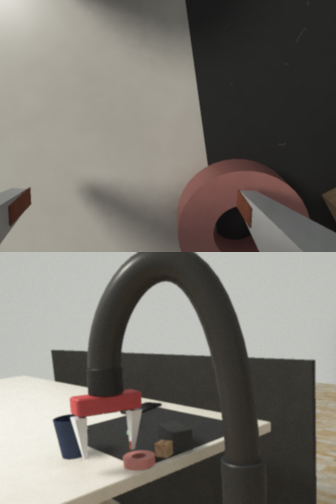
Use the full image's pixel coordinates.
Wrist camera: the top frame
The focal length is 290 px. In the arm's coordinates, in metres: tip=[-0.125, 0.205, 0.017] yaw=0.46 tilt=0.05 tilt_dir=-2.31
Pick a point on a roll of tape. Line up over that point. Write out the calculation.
Roll of tape: at (204, 212)
Spot straight below the gripper: (140, 172)
Offset right in the picture: about 0.036 m
Offset up in the picture: about -0.013 m
Picture right, in the arm's axes = (cos(yaw), sin(yaw)) = (cos(0.46), sin(0.46)) = (0.896, 0.444)
Picture up, in the arm's axes = (-sin(yaw), cos(yaw)) = (-0.444, 0.896)
Move = offset right * picture right + offset up * picture up = 0.036 * (0.896, 0.444) + (-0.013) * (-0.444, 0.896) = (0.038, 0.004) m
Goal = tip + move = (-0.125, 0.205) + (0.038, 0.004) = (-0.087, 0.209) m
Length of the move = sqrt(0.038^2 + 0.004^2) = 0.038 m
Already lined up (within 0.02 m)? 0.038 >= 0.02, so no
